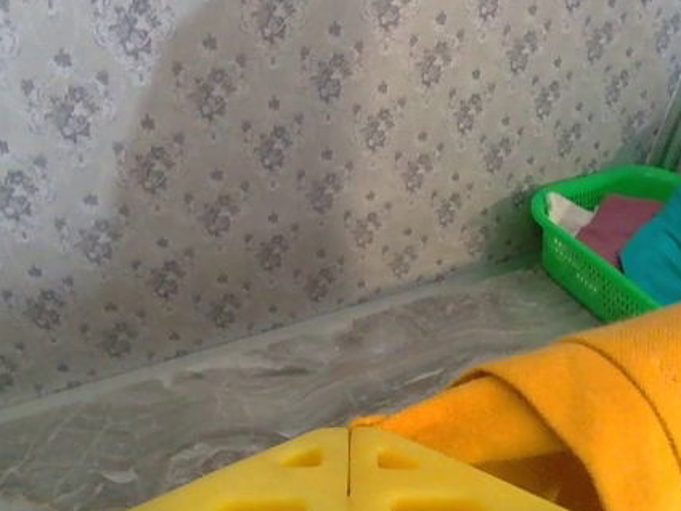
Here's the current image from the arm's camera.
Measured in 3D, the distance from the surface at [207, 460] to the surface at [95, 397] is 14.1cm.
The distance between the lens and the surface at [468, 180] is 75.9cm.
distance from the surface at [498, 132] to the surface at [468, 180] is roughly 6.7cm
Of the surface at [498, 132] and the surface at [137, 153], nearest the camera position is the surface at [137, 153].
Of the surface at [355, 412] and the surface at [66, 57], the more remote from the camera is the surface at [355, 412].
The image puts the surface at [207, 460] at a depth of 59.8cm.
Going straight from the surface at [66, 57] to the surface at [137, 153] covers 10.1cm.
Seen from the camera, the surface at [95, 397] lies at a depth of 64.3cm.
